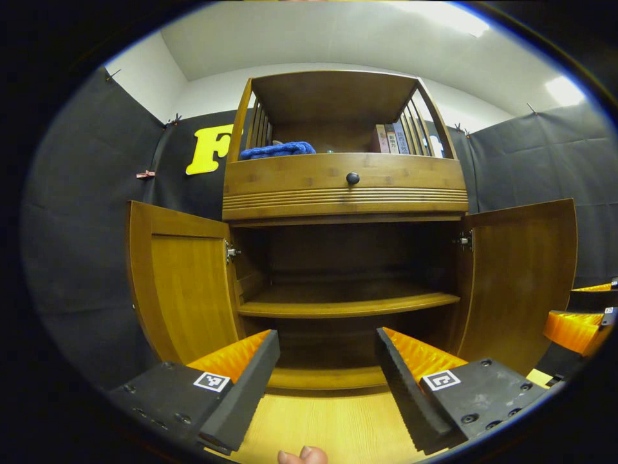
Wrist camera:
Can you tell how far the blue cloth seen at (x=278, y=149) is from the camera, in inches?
About 18.8 inches.
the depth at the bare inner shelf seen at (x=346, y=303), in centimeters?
About 45.7 centimeters from the camera.
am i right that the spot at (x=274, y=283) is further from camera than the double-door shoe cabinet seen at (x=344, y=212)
yes
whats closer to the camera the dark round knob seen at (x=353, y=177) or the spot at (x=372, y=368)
The dark round knob seen at (x=353, y=177) is nearer the lens.
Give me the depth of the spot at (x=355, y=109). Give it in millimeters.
714 millimeters or so.
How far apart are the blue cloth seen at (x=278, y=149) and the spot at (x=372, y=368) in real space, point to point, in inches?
~30.3 inches
